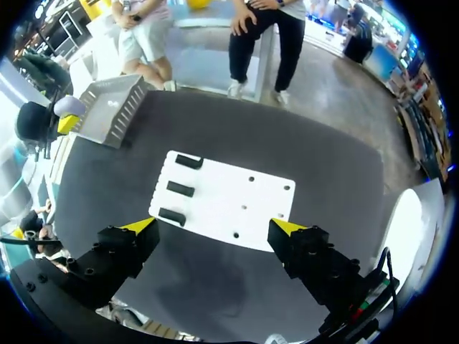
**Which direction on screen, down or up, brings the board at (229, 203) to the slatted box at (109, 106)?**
up

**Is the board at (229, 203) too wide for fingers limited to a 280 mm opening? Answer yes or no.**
no

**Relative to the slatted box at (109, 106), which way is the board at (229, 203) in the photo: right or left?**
right

